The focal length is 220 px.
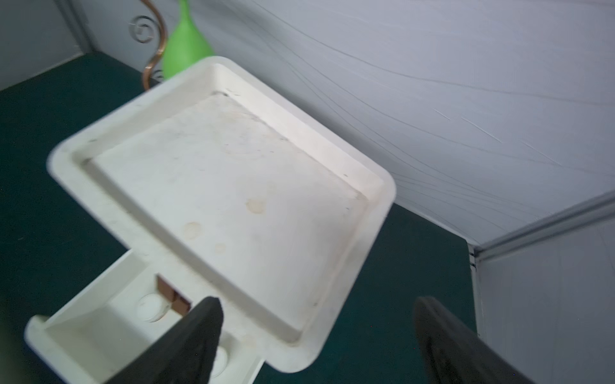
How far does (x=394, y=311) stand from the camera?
1.522ft

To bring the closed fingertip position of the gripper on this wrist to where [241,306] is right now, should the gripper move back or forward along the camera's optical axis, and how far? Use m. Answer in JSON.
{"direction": "forward", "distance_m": 0.089}

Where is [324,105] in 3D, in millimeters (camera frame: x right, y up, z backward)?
(32, 177, -493)

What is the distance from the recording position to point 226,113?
0.944ft

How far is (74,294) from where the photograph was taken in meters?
0.336

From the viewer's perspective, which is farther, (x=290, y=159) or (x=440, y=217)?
(x=440, y=217)

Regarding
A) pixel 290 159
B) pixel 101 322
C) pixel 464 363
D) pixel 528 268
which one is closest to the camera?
pixel 464 363

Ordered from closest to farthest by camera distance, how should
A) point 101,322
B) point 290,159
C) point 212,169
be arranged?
point 212,169 < point 290,159 < point 101,322

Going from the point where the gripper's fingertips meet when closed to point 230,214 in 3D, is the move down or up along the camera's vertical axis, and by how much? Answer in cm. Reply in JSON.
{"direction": "up", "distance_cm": 2.6}

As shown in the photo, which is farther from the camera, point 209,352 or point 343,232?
point 343,232

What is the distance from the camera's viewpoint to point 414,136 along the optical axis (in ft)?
1.482

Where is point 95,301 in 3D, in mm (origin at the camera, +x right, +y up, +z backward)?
(-309, -151, -310)

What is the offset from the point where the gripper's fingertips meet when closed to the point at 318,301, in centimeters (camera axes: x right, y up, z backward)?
(0.7, -4.9, -11.0)

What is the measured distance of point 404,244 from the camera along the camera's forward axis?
1.840 feet

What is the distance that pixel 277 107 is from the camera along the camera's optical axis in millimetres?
274

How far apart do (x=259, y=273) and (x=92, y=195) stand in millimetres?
161

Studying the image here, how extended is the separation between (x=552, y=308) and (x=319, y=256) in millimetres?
544

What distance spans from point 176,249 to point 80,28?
69.7cm

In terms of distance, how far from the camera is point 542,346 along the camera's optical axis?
1.380 ft

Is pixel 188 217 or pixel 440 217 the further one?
pixel 440 217

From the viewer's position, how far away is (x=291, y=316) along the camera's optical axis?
0.632 feet

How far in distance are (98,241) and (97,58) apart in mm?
520

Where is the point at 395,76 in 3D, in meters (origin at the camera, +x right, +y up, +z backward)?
(0.155, 0.193, -0.394)

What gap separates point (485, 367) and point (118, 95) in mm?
779

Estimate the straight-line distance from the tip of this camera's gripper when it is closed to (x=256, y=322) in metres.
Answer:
0.107

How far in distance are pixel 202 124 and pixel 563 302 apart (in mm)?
708

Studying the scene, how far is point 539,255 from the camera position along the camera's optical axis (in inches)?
19.31
